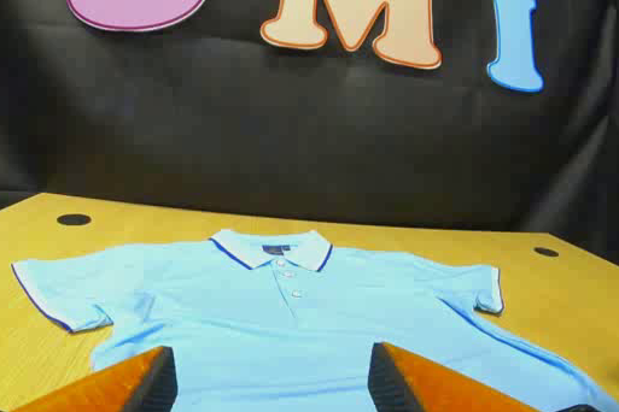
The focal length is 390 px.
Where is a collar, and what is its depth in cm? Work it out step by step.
Pixel: (238, 245)
Opposite edges: (221, 249), (331, 251)
Size in pixels = √((331 - 221)² + (251 - 249)²) = 110 px
Real size ≈ 14.7 cm
Depth = focal length · real size / size in pixels = 390 · 14.7 / 110 = 52.1 cm
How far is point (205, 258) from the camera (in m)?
0.457
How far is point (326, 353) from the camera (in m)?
0.277
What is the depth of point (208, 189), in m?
0.657
